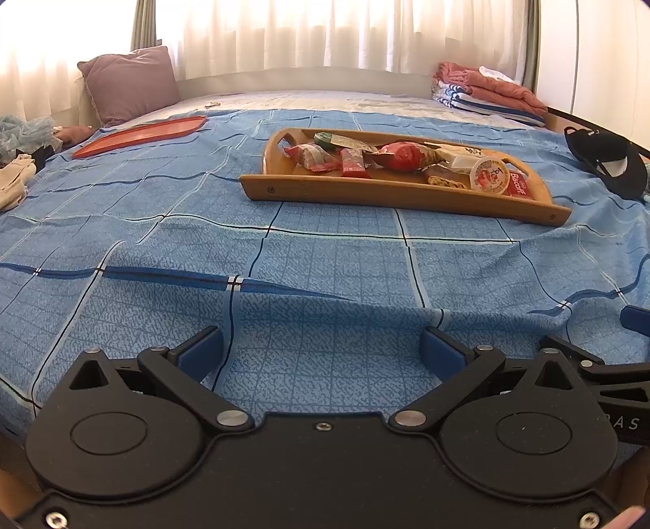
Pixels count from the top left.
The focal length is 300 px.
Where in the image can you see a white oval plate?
The camera can't see the white oval plate from here.
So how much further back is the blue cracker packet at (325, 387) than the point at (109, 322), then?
I can't answer that: there isn't a blue cracker packet in the photo.
